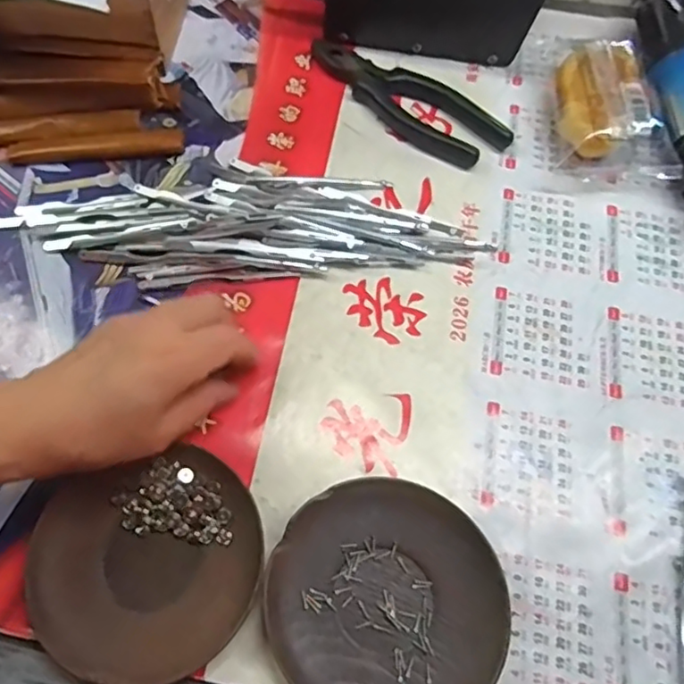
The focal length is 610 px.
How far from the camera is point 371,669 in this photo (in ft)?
0.976

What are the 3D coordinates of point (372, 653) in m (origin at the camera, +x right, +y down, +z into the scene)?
(0.014, 0.153, 0.301)

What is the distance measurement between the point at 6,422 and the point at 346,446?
0.180m

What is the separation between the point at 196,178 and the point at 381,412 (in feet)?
0.711

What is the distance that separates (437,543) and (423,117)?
31.5 cm

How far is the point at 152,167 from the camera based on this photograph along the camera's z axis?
0.431 m

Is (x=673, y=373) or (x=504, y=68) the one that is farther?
(x=504, y=68)

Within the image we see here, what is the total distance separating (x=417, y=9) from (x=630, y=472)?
0.363m

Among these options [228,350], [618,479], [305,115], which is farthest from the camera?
[305,115]

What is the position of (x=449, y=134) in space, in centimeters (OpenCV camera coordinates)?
(8.0, -15.7, 46.5)

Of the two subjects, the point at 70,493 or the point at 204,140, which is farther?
the point at 204,140

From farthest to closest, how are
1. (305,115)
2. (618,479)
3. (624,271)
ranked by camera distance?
(305,115)
(624,271)
(618,479)

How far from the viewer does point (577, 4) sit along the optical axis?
537 millimetres

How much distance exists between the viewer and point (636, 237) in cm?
43.5

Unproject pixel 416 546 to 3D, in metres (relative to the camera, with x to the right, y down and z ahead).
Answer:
(0.039, 0.108, 0.326)

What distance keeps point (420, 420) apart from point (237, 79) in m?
0.306

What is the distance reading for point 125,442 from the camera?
0.283 m

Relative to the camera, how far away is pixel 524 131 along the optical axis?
1.549 feet

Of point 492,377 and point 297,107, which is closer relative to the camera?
point 492,377

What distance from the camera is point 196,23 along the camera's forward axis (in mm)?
499

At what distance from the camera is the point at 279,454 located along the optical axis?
0.348m

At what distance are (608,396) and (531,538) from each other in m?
0.102

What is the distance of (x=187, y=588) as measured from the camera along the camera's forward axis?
30.4 centimetres
